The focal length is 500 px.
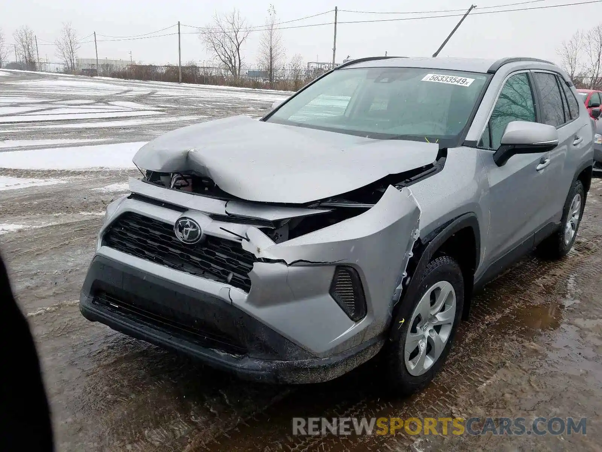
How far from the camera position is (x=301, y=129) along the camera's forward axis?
11.2 ft

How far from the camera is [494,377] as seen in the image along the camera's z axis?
114 inches

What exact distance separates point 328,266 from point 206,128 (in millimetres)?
1618

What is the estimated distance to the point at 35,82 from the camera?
32.7 metres

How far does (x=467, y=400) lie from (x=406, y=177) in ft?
4.07

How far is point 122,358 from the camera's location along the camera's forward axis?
9.54 feet

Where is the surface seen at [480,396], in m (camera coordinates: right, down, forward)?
(0.98, 0.93, 2.71)

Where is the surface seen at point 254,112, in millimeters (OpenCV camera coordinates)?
(-1578, -3833, 16797)

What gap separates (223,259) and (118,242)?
690 mm

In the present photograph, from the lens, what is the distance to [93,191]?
6.41 meters

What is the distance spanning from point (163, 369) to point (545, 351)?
2389 mm

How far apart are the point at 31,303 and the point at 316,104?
2.55 m

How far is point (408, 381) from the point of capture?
8.29 feet

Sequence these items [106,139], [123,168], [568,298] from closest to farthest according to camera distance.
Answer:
[568,298] < [123,168] < [106,139]

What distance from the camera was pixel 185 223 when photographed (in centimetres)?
223

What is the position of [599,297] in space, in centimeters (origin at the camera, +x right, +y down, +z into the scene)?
(243, 58, 407)

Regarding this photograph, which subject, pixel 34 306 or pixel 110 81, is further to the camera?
pixel 110 81

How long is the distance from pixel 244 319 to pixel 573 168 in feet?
11.6

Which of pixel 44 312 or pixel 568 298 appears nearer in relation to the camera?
pixel 44 312

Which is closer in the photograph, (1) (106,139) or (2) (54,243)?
(2) (54,243)

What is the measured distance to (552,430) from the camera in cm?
247

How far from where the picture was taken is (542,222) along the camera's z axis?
13.0 feet

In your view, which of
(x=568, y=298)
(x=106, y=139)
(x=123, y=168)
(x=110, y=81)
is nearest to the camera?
(x=568, y=298)
